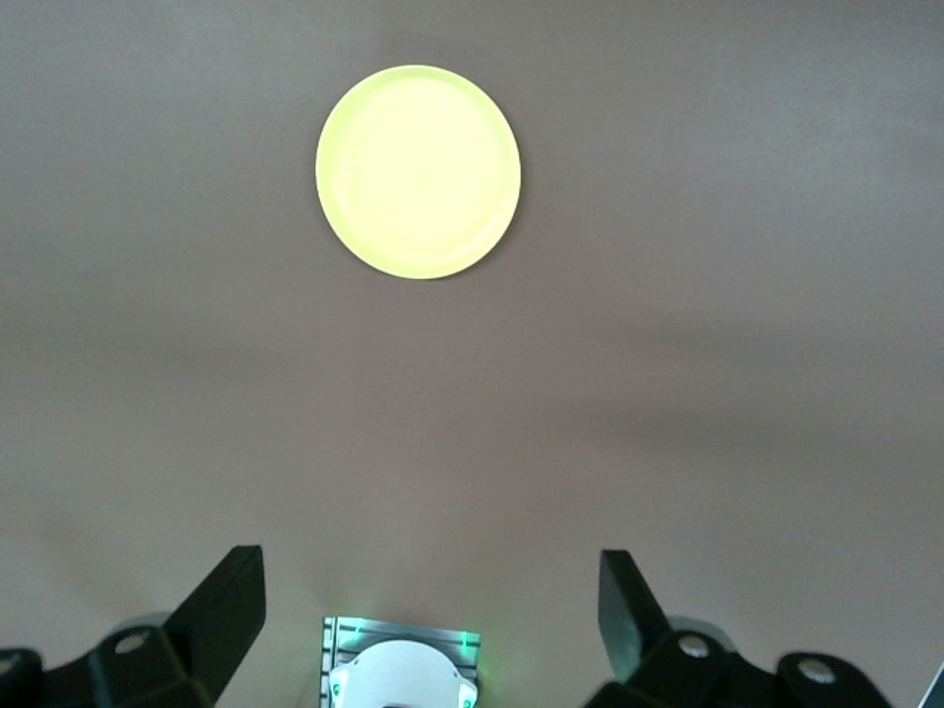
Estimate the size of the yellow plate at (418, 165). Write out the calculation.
Real span ≈ 18.5 cm
Edge pixels: (418, 65), (418, 278)
Span in the image = 278 − 65 = 213 px
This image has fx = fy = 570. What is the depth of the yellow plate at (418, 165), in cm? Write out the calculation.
Distance from the camera = focal length × real span ÷ span in the image = 570 × 18.5 ÷ 213 = 49.5 cm
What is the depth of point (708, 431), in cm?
60.1
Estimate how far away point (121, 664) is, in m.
0.100
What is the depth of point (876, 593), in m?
0.660
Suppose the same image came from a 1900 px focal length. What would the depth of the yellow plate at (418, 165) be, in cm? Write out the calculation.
Distance from the camera = focal length × real span ÷ span in the image = 1900 × 18.5 ÷ 213 = 165.0 cm
